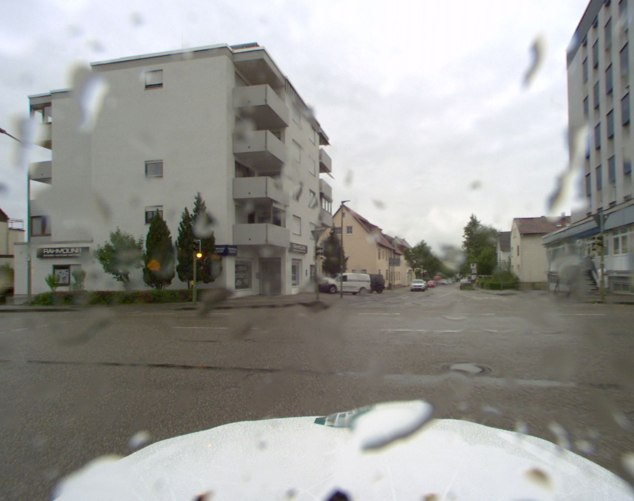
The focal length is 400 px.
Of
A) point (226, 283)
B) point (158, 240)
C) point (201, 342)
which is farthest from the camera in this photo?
point (226, 283)

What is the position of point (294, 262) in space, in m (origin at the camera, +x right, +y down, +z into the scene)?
(-1.60, 0.87, 29.50)

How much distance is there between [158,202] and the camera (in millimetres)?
24703

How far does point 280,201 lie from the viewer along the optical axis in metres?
25.5

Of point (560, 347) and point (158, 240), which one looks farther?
point (158, 240)

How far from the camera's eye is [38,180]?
104ft

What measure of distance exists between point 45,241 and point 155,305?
16300mm

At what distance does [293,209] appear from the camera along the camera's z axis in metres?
28.8

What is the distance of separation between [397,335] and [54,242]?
25.7 m

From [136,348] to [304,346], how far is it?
12.0ft

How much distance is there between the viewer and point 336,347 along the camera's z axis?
7705 millimetres

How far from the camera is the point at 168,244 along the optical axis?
67.7 ft

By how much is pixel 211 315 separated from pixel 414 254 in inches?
1943

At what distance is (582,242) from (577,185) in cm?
449

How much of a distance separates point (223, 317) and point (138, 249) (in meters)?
11.0

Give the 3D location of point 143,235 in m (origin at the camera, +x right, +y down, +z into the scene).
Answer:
(-10.49, -0.87, 24.91)

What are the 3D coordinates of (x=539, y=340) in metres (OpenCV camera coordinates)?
(4.41, 1.76, 7.53)

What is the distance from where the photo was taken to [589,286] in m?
25.1

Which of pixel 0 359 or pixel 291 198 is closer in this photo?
pixel 0 359

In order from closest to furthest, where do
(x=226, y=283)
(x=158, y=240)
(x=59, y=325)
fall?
1. (x=59, y=325)
2. (x=158, y=240)
3. (x=226, y=283)

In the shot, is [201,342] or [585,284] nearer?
[201,342]

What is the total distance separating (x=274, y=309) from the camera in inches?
636

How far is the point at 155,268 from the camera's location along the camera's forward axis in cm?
2048
